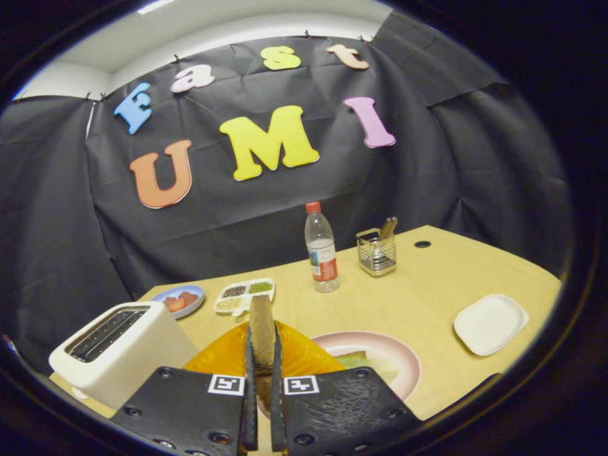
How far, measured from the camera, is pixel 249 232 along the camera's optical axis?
2.662ft

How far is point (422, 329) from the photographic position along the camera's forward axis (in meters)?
0.252

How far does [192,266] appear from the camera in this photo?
2.571 feet

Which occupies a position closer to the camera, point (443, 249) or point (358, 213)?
point (443, 249)

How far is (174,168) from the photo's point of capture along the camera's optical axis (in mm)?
726

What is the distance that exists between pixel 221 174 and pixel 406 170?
2.797 ft

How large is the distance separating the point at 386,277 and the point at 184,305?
1.769 ft

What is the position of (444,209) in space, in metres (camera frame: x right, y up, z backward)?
(0.785, 0.115, -0.918)

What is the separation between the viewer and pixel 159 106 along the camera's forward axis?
64.2cm

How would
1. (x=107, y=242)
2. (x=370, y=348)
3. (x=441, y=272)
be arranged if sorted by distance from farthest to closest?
(x=107, y=242), (x=441, y=272), (x=370, y=348)

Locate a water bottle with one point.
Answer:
(322, 249)

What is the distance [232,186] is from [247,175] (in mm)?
81

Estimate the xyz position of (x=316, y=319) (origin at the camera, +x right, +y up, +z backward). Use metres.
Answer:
(0.032, -0.208, -0.370)

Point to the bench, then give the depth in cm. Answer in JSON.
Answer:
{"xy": [430, 291], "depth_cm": 35.1}

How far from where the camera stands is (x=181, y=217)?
754mm

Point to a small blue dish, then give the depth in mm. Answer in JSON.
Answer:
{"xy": [180, 299], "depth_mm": 485}

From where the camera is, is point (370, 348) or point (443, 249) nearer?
point (370, 348)

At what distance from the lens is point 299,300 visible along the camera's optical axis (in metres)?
0.455

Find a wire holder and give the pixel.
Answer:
(377, 252)

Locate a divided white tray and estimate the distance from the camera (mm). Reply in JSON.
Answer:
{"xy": [244, 295], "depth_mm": 495}

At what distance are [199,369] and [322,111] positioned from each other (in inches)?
39.42

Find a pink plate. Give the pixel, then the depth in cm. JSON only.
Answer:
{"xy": [398, 358], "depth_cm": 19.1}

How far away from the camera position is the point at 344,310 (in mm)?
380
